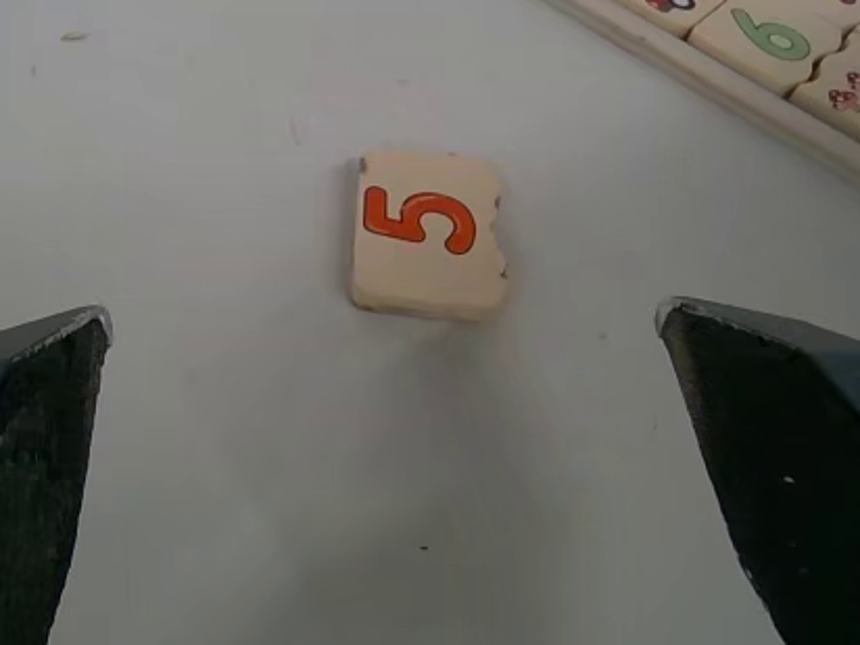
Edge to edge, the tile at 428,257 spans 2.6 cm.
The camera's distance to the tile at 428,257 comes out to 14.4 cm.
